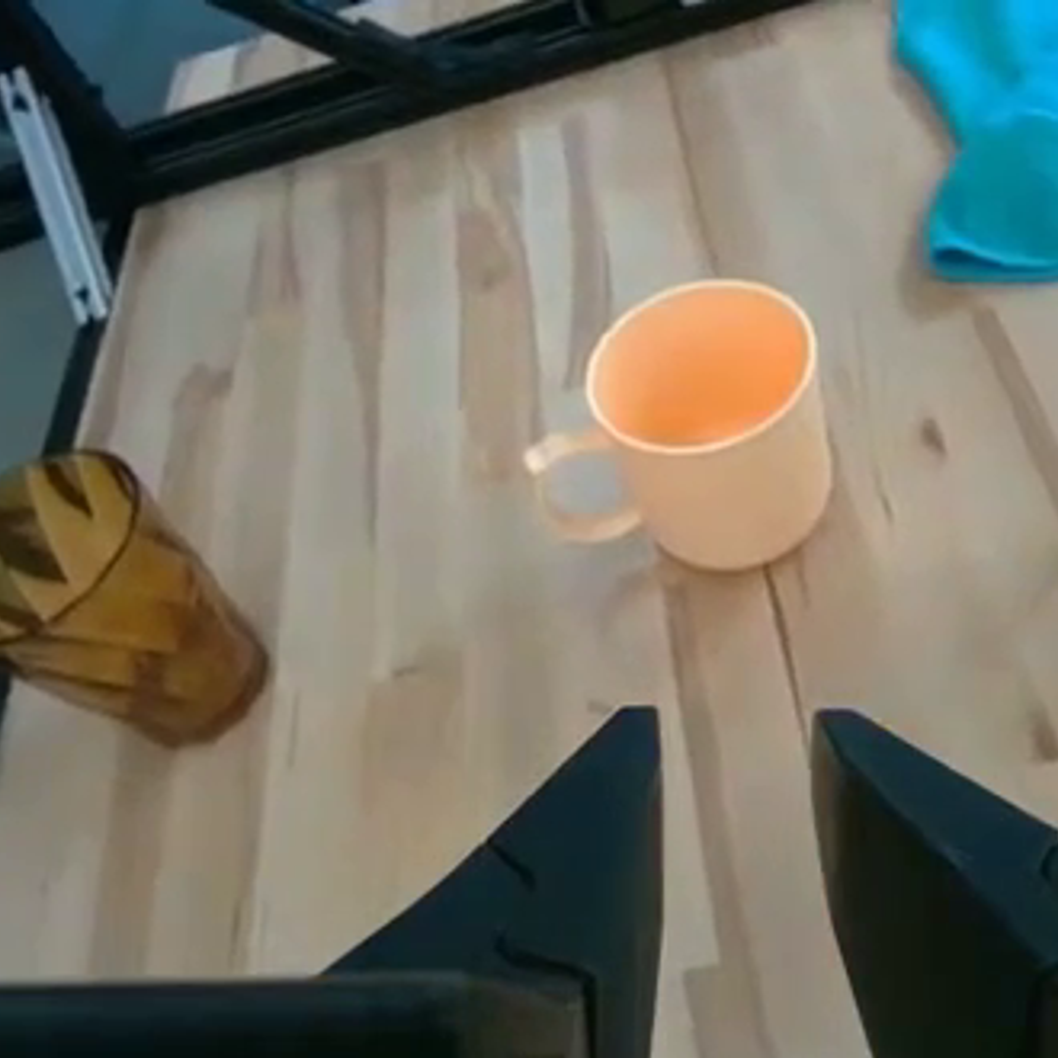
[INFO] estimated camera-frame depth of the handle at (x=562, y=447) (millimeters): 392
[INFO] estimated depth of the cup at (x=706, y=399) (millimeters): 434
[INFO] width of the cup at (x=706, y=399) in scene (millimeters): 108
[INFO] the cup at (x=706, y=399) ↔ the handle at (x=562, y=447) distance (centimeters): 7.4
